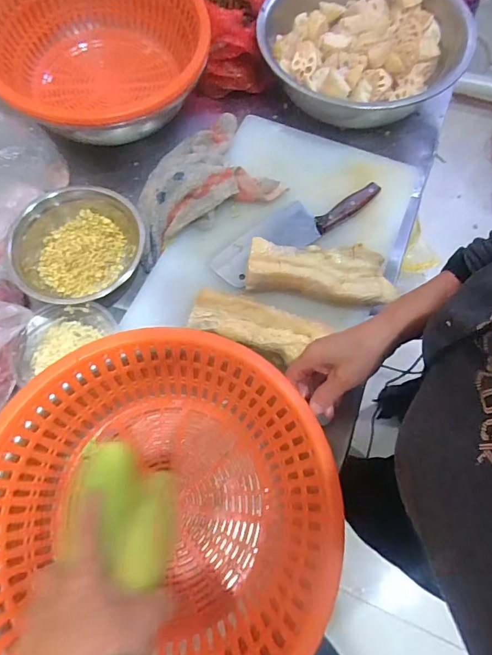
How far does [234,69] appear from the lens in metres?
0.751

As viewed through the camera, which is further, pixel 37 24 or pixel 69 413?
pixel 37 24

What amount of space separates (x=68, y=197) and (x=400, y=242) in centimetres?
53.6

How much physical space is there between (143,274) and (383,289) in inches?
14.28

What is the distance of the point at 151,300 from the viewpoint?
24.83 inches

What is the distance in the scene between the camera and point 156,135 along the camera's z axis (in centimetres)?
74.3

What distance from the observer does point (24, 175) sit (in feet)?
2.025

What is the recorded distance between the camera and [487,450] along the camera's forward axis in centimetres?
24.7

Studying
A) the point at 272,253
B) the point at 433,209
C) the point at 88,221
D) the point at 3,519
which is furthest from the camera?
the point at 433,209

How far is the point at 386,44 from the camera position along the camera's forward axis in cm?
68.4

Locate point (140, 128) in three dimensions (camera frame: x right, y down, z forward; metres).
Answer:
(-0.181, -0.345, 0.719)

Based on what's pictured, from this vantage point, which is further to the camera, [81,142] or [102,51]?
[102,51]

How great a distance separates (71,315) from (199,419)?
0.232m

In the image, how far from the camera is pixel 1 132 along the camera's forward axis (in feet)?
1.823

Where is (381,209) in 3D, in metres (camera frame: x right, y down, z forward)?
(0.221, -0.194, 0.685)

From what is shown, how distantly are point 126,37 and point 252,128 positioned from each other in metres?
0.338

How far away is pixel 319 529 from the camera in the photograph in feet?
1.491

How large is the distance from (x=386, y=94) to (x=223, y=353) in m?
0.546

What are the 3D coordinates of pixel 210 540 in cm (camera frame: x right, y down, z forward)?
(-4.3, 25.6, 55.5)

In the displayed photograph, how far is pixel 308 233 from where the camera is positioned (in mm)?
662

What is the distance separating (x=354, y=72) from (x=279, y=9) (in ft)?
0.630

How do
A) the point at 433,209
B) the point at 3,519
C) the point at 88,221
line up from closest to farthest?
the point at 3,519 < the point at 88,221 < the point at 433,209

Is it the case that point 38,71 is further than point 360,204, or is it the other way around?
point 38,71
